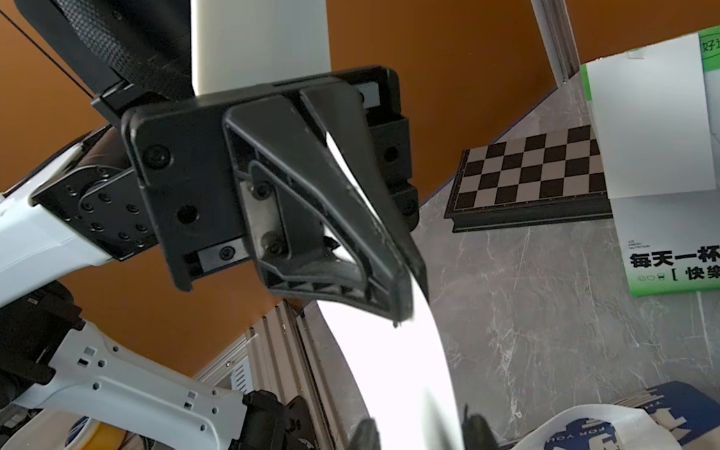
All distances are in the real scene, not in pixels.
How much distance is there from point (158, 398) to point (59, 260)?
0.232 metres

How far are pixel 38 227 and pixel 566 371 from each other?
49.5cm

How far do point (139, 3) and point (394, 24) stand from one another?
575 mm

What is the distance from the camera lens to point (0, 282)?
31.9cm

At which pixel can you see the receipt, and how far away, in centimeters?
[386,351], 12.7 centimeters

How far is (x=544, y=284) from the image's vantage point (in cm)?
56.4

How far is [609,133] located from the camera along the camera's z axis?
1.220 feet

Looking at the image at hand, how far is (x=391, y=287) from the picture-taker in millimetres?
102

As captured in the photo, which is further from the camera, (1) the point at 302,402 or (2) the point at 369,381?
(1) the point at 302,402

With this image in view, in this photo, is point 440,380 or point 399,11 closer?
point 440,380

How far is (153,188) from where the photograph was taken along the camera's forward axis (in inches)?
5.81

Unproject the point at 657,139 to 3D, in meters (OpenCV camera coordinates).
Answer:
(0.270, -0.072, 0.350)

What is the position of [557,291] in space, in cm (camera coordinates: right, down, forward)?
(26.5, 8.2, 54.6)

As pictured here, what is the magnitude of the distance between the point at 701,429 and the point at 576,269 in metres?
0.339

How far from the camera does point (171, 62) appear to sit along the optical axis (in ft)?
0.662

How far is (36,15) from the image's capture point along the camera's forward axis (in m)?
0.204

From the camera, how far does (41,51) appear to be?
1.928 feet

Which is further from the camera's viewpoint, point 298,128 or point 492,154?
point 492,154
